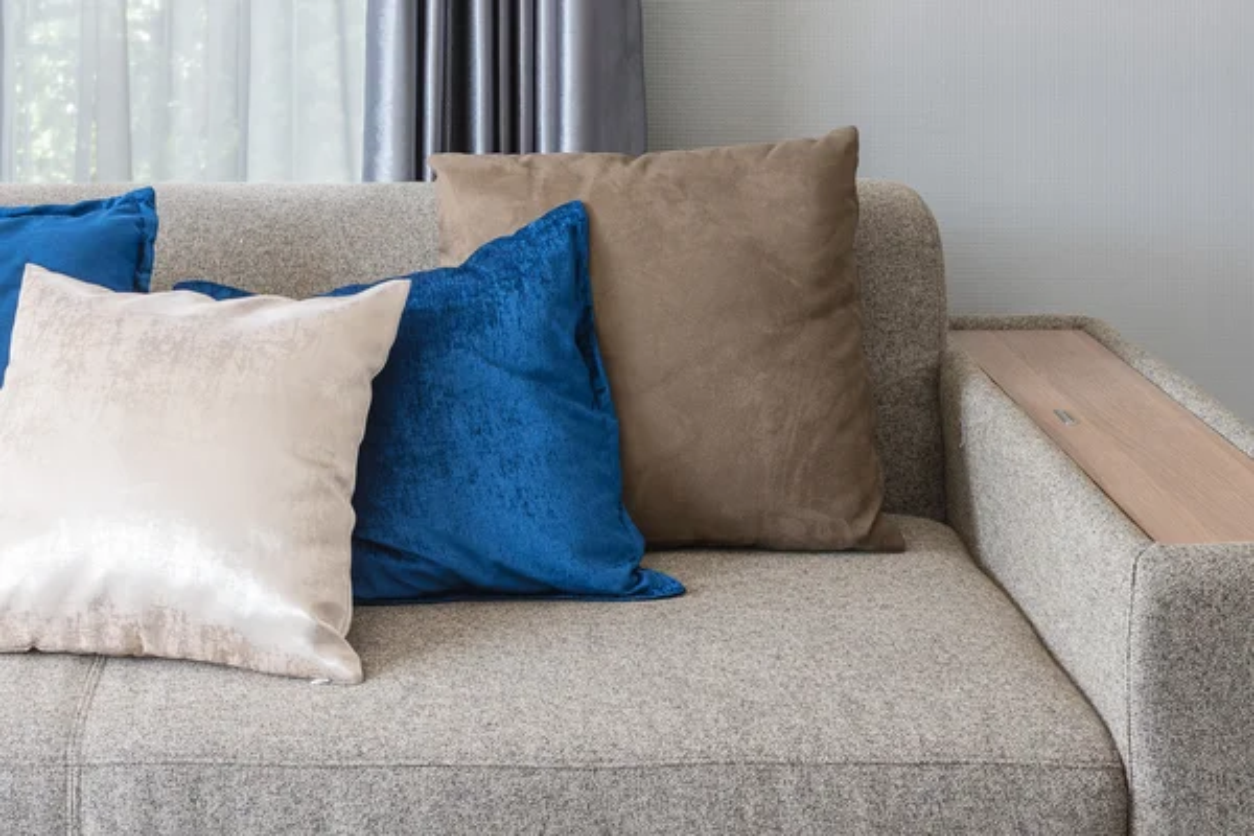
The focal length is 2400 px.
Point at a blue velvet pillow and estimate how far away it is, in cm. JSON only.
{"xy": [496, 437], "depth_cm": 263.0}
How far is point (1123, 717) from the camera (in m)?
2.258
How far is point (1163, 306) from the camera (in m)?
3.465
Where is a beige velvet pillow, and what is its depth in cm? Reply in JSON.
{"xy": [717, 329], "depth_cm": 274.7}
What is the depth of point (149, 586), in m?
2.393
